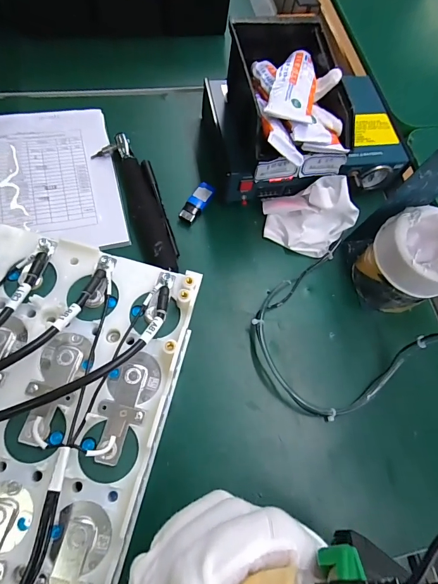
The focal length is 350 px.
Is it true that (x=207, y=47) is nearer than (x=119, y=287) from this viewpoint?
No

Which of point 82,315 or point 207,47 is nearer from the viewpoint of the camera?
point 82,315

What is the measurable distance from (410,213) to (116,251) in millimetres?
319

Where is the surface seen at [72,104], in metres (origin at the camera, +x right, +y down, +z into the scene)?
(-0.200, -0.255, 0.482)

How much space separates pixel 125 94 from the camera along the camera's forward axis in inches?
19.45

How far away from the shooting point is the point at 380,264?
0.372 metres

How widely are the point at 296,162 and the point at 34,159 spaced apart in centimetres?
32.0

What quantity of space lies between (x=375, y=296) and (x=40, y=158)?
439 millimetres

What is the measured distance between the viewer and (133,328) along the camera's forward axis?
225mm

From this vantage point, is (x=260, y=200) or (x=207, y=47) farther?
(x=207, y=47)

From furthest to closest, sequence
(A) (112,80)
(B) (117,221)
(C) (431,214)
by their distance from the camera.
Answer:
(A) (112,80) → (B) (117,221) → (C) (431,214)

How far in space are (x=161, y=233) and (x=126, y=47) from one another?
36.4 cm

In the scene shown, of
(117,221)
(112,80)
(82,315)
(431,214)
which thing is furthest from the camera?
(112,80)

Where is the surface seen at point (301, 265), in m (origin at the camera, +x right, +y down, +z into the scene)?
(0.101, -0.033, 0.433)

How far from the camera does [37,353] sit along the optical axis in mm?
214

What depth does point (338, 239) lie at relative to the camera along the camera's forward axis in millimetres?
434

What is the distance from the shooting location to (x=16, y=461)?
7.56 inches

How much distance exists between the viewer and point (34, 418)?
0.650ft

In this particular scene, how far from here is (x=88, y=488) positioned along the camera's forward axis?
7.53 inches

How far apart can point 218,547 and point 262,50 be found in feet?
1.556

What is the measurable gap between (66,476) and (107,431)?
0.096ft

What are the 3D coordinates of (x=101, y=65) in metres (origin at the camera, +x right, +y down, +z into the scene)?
(-0.183, -0.352, 0.549)

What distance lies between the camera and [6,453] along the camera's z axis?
193mm
